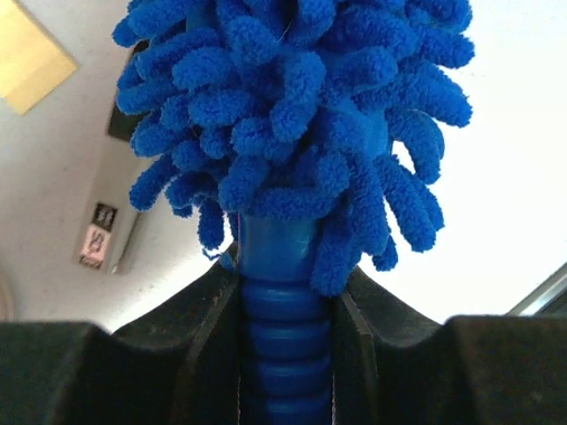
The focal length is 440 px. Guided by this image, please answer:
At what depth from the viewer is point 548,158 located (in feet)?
1.063

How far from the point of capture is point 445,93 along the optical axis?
0.103 metres

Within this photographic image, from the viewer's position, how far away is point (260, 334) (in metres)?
0.110

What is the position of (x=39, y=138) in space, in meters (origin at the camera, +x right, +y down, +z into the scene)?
(-0.166, -0.051, 0.298)

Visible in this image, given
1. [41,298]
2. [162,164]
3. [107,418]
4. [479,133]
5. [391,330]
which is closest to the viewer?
[107,418]

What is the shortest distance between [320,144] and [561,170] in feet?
0.995

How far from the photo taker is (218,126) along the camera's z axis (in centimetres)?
10.3

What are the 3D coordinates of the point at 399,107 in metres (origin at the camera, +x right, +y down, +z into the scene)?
(0.029, -0.026, 0.109)

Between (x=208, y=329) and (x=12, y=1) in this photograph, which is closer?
(x=208, y=329)

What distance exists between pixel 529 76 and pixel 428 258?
161 mm

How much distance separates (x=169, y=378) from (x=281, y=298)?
0.193 feet

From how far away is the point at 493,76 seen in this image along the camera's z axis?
324 mm

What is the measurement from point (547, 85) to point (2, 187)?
0.400 m

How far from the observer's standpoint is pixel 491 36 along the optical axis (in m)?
0.325

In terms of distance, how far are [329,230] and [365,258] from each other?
0.208 m

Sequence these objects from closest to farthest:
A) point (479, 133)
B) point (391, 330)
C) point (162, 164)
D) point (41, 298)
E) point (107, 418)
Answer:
1. point (107, 418)
2. point (391, 330)
3. point (162, 164)
4. point (41, 298)
5. point (479, 133)

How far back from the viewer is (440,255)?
315 mm

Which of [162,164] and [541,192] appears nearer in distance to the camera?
[162,164]

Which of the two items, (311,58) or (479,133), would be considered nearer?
(311,58)

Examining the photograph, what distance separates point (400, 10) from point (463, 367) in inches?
3.34

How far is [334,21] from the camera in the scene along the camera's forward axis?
0.096m

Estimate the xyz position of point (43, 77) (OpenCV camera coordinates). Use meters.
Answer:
(-0.164, -0.092, 0.298)

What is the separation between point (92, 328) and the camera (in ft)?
0.118
